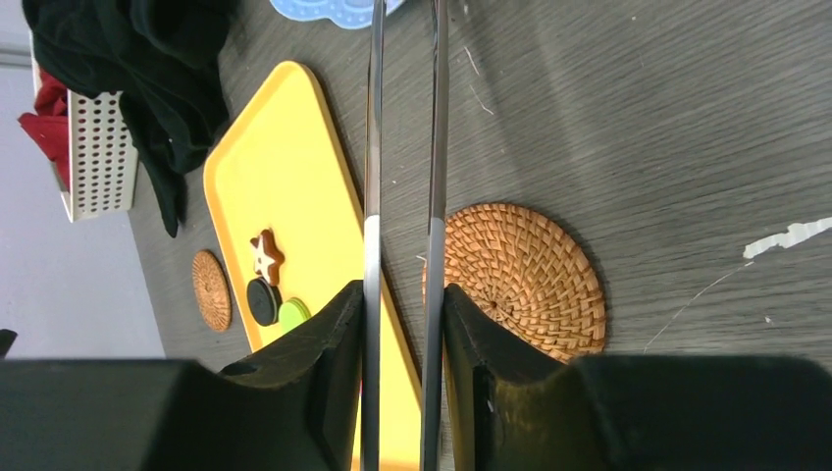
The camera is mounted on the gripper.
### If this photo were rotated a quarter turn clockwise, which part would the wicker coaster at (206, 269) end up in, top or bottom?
top

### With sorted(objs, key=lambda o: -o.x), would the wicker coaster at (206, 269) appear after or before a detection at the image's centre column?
after

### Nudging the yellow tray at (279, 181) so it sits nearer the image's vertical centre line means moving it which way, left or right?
right

